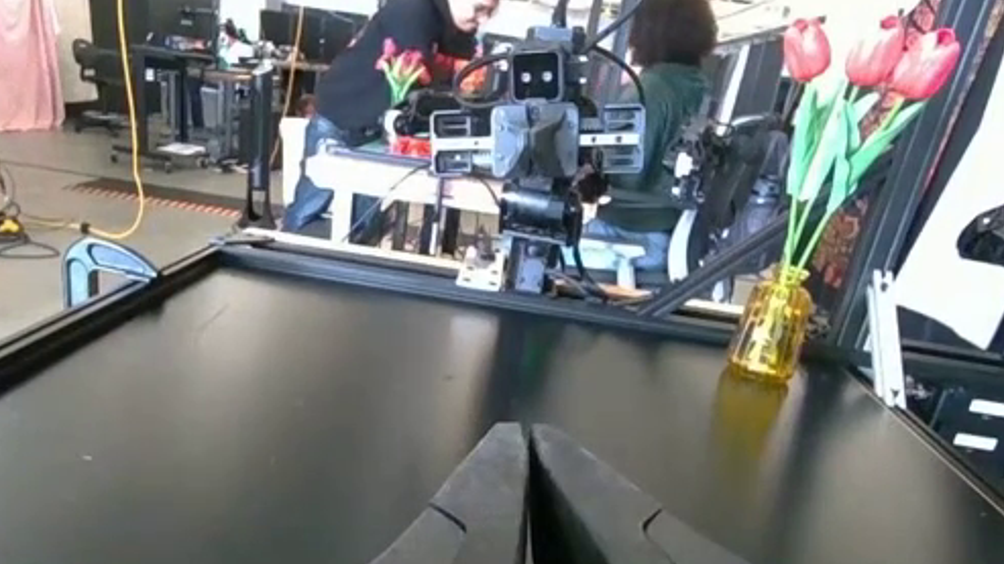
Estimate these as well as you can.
> The yellow vase at pixel <766, 341>: how wide?
about 0.058 meters
> Please tell me how long the yellow vase at pixel <766, 341> is.
about 0.110 meters
> For this image, determine the depth of the metal clamp at pixel <92, 257>.
about 0.630 meters
